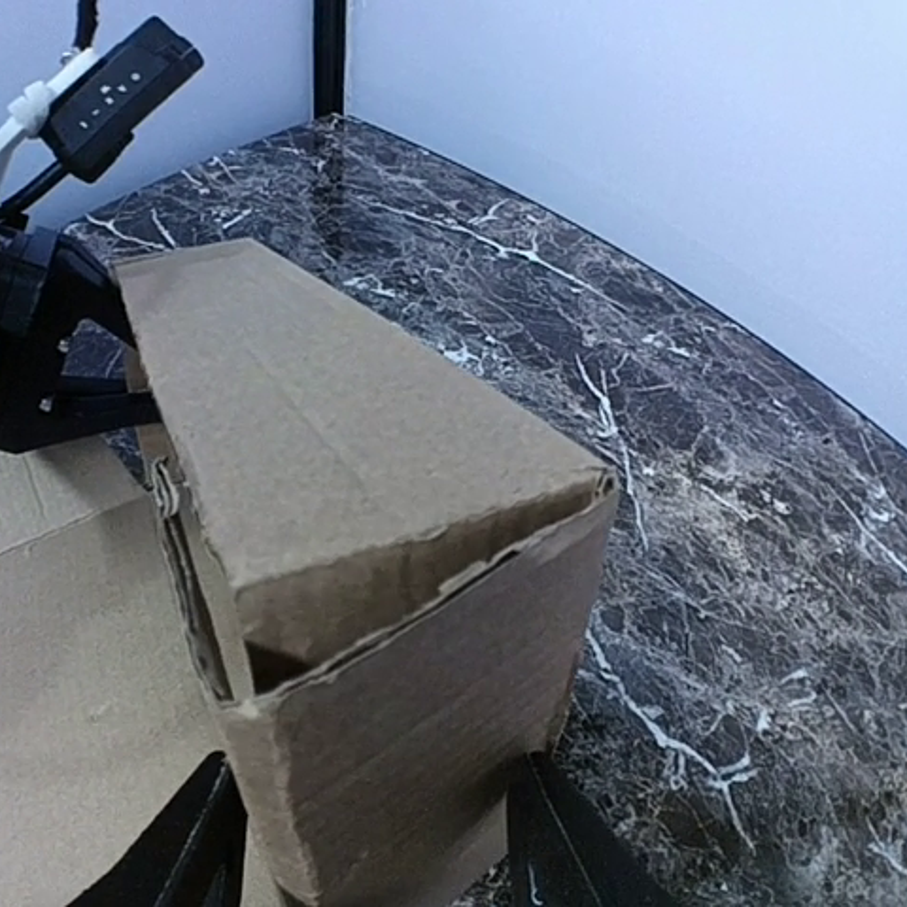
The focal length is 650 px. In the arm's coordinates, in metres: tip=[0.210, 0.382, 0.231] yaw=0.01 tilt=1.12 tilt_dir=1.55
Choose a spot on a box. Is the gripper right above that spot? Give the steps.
Box: pixel (342, 596)
Where the gripper would land: (379, 784)
Offset right in the image ≈ -0.006 m
Offset up in the image ≈ 0.012 m
Image right, in the arm's axes = (cos(yaw), sin(yaw)) = (cos(0.01), sin(0.01)) = (1.000, 0.010)
Image up, in the arm's axes = (-sin(yaw), cos(yaw)) = (-0.010, 1.000)
Move = offset right × image right + offset up × image up = -0.006 × (1.000, 0.010) + 0.012 × (-0.010, 1.000) = (-0.006, 0.012) m
Goal = tip + move = (0.210, 0.382) + (-0.006, 0.012) = (0.204, 0.394) m
Distance to move = √((-0.006)² + 0.012²) = 0.013 m
Lined up (within 0.02 m)? 0.013 < 0.02, so yes
